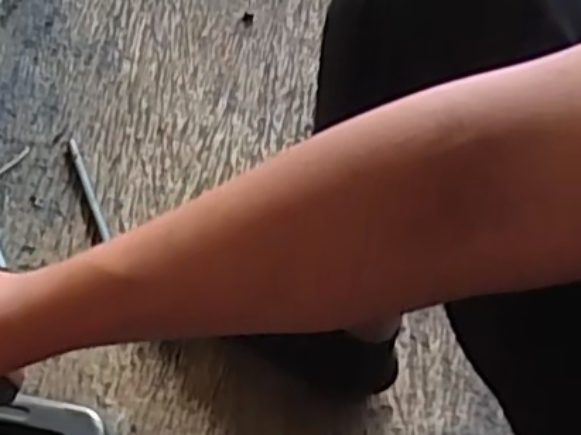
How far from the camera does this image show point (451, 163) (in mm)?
296

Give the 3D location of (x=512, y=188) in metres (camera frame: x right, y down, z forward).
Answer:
(0.077, -0.011, 0.294)

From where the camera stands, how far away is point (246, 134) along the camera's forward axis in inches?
35.03

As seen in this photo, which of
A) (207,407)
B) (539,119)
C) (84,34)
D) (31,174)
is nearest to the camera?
(539,119)

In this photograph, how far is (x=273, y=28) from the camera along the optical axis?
0.958 metres

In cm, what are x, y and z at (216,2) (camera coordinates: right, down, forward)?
(-9.1, -26.7, 96.9)

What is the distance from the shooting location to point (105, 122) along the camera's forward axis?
2.873 ft

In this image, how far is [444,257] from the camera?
316 millimetres

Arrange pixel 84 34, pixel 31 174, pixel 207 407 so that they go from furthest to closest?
pixel 84 34, pixel 31 174, pixel 207 407

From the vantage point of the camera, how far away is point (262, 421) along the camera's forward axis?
749 mm

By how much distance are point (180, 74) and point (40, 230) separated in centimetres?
24.9

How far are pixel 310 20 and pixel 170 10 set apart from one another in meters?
0.171

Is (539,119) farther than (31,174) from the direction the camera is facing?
No

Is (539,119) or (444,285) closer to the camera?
(539,119)

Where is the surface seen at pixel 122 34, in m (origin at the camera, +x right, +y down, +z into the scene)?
(-0.203, -0.222, 0.933)

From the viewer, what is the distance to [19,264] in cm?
78.9

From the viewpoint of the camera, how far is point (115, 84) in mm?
899

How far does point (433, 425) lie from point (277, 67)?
1.399ft

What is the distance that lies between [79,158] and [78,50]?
0.152m

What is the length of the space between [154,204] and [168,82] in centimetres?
15.9

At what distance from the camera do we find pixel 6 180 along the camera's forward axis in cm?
82.9

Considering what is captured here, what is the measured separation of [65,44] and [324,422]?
52.0 cm
